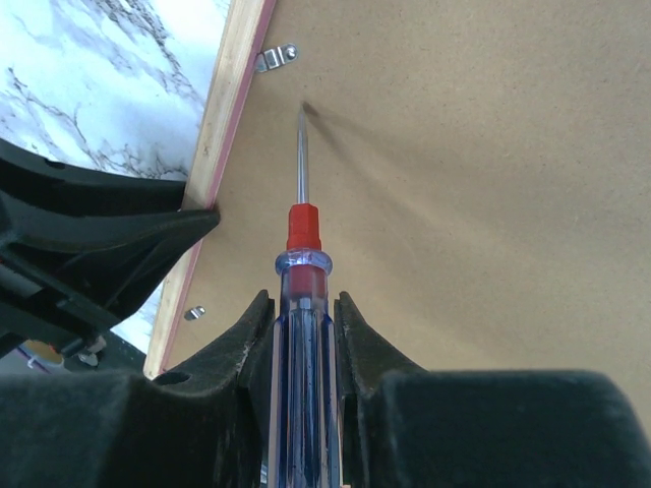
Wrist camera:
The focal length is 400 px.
the metal clip located at (x=276, y=57) depth (from camera):
7.2 in
the screwdriver located at (x=302, y=229) depth (from camera):
5.5 in
point (x=102, y=193) depth (from camera):
7.9 in
point (x=129, y=134) depth (from camera):
9.9 in
